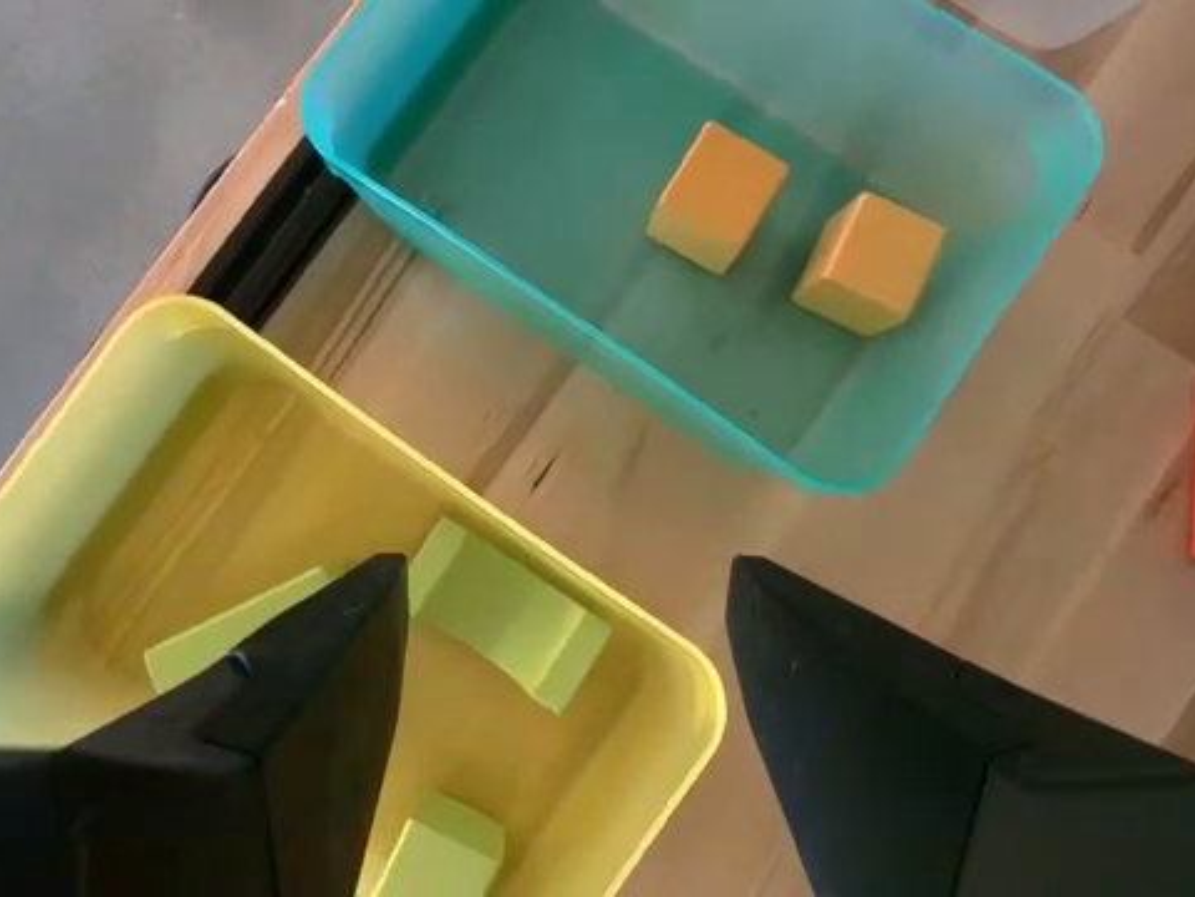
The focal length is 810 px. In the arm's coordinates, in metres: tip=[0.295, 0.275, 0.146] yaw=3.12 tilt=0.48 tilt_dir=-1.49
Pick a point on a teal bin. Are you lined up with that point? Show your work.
Teal bin: pixel (952, 325)
Where the gripper would land: (571, 580)
Offset right in the picture ≈ 0.109 m
Offset up in the picture ≈ 0.070 m
Picture right, in the arm's axes = (cos(yaw), sin(yaw)) = (cos(3.12), sin(3.12)) = (-1.000, 0.022)
Picture up, in the arm's axes = (-sin(yaw), cos(yaw)) = (-0.022, -1.000)
Move = offset right × picture right + offset up × picture up = 0.109 × (-1.000, 0.022) + 0.070 × (-0.022, -1.000) = (-0.111, -0.068) m
Target = tip + move = (0.295, 0.275) + (-0.111, -0.068) = (0.184, 0.207) m
Distance to move = √((-0.111)² + (-0.068)²) = 0.130 m
Lined up (within 0.02 m)? 0.130 ≥ 0.02, so no
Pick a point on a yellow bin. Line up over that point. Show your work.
Yellow bin: pixel (56, 539)
Where the gripper would land: (571, 580)
Offset right in the picture ≈ -0.153 m
Offset up in the picture ≈ 0.012 m
Picture right, in the arm's axes = (cos(yaw), sin(yaw)) = (cos(3.12), sin(3.12)) = (-1.000, 0.022)
Picture up, in the arm's axes = (-sin(yaw), cos(yaw)) = (-0.022, -1.000)
Move = offset right × picture right + offset up × picture up = -0.153 × (-1.000, 0.022) + 0.012 × (-0.022, -1.000) = (0.153, -0.015) m
Target = tip + move = (0.295, 0.275) + (0.153, -0.015) = (0.448, 0.260) m
Distance to move = √(0.153² + (-0.015)²) = 0.154 m
Lined up before the move (within 0.02 m)? 0.154 ≥ 0.02, so no
